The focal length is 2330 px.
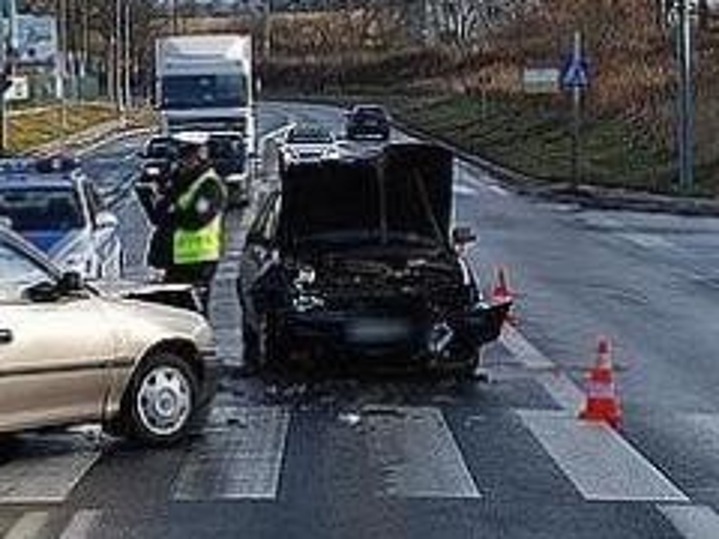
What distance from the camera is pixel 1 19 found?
75.6 metres

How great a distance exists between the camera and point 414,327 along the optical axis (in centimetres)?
1817

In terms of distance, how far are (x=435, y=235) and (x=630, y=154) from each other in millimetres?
48296

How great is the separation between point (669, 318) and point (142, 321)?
1154 centimetres

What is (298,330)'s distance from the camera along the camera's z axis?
18.2 meters

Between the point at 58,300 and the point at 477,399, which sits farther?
the point at 477,399

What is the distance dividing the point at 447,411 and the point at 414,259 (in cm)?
226

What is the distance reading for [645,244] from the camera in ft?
126

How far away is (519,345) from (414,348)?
11.5ft

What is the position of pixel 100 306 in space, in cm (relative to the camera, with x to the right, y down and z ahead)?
(-156, 23, 1398)

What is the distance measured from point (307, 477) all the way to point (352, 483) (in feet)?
1.17

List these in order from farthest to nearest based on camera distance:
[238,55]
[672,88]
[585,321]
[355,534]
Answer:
1. [672,88]
2. [238,55]
3. [585,321]
4. [355,534]

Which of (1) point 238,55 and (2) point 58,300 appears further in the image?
(1) point 238,55

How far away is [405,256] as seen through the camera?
60.6 feet

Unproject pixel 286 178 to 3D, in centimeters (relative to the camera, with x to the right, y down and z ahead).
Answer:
(-61, -76, 1933)

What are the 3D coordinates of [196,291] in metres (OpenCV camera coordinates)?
(-1.32, 0.18, 18.79)

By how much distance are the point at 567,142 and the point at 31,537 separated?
211ft

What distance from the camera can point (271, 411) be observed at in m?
16.3

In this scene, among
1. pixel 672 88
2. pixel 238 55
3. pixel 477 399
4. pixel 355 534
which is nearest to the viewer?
pixel 355 534

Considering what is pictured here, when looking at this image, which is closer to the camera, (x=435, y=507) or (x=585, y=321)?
(x=435, y=507)

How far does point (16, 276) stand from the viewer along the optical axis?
13.5 metres

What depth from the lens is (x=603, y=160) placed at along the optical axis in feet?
218

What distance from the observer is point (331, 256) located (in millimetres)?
18539
